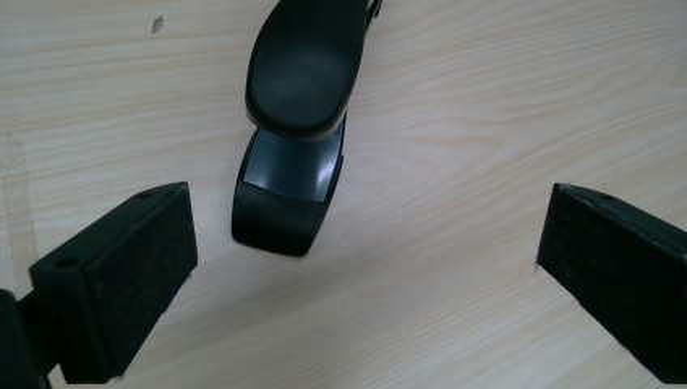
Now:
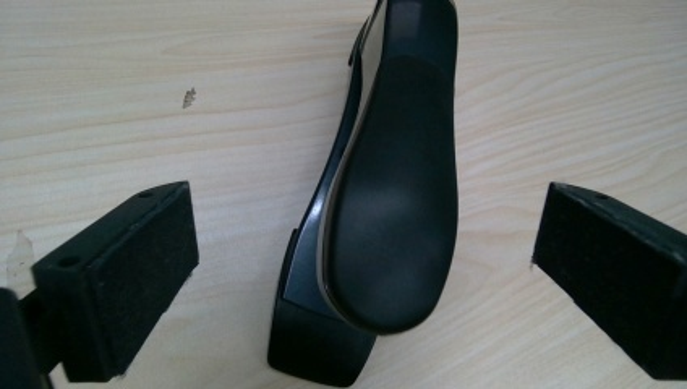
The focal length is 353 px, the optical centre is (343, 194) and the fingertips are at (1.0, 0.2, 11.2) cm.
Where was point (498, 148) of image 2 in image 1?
[450, 67]
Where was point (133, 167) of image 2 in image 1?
[109, 83]
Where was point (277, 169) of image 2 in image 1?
[239, 84]
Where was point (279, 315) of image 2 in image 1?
[240, 194]
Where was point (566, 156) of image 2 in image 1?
[514, 75]
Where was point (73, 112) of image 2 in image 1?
[49, 36]
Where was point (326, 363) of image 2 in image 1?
[280, 232]
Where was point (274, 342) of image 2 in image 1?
[236, 218]
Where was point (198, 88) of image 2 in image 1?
[165, 16]
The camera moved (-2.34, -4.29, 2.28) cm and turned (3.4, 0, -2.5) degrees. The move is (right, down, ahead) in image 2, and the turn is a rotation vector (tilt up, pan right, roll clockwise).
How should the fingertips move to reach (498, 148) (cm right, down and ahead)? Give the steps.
Same point in image 1: (450, 67)
Lens distortion: small
Corrected for the turn = (450, 67) rotated by (-3.4, 0, 2.5) degrees = (453, 95)
Shift in y = 95 - 148 = -53 px
Pixels from centre = 95 - 194 = -99 px
Depth = (focal length * move down - pixels from centre * move ahead) / shift = (353 * (-4.29) - (-99) * 2.28) / (-53) = (-1514.37 - (-225.72)) / (-53) = -1288.65 / (-53) = 24.3 cm
Right of the camera = (x - centre x) * depth / focal length = (498 - 343) * 24.3 / 353 = 10.7 cm
Down from the camera = (y - centre y) * depth / focal length = (148 - 194) * 24.3 / 353 = -3.2 cm
From the fingertips = (right, down, depth) - fingertips = (10.7, -3.2, 24.3) - (1.0, 0.2, 11.2) = (9.7, -3.4, 13.1) cm
Would closing now pinch that exact spot? no
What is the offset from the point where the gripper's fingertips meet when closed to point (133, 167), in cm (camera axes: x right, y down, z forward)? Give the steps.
Same point in image 1: (109, 83)
Lens distortion: small
Corrected for the turn = (109, 83) rotated by (-3.4, 0, 2.5) degrees = (118, 96)
Shift in y = 96 - 167 = -71 px
Pixels from centre = 96 - 194 = -98 px
Depth = (focal length * move down - pixels from centre * move ahead) / shift = (353 * (-4.29) - (-98) * 2.28) / (-71) = (-1514.37 - (-223.44)) / (-71) = -1290.93 / (-71) = 18.2 cm
Right of the camera = (x - centre x) * depth / focal length = (133 - 343) * 18.2 / 353 = -10.8 cm
Down from the camera = (y - centre y) * depth / focal length = (167 - 194) * 18.2 / 353 = -1.4 cm
From the fingertips = (right, down, depth) - fingertips = (-10.8, -1.4, 18.2) - (1.0, 0.2, 11.2) = (-11.8, -1.6, 7.0) cm
Would closing now pinch that exact spot? no
